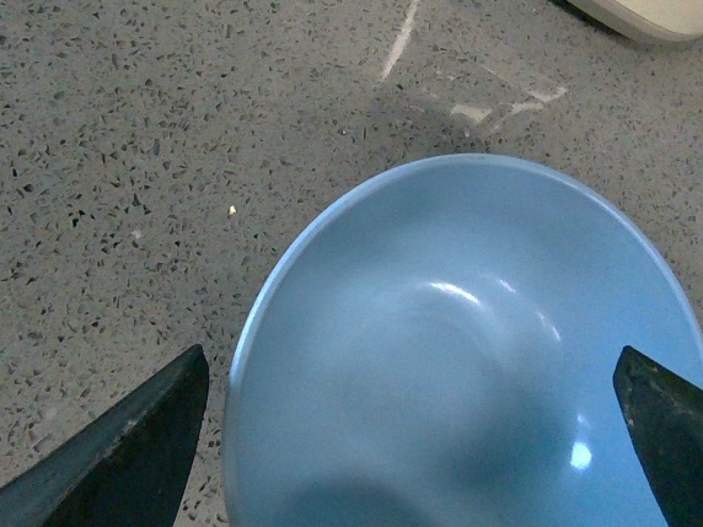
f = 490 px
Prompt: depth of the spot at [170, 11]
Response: about 15.2 cm

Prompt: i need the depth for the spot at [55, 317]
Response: about 13.0 cm

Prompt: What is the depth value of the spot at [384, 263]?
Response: about 14.5 cm

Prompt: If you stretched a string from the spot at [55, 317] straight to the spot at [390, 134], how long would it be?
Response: about 11.4 cm

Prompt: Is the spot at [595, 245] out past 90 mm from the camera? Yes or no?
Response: yes

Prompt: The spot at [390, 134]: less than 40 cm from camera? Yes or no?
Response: yes

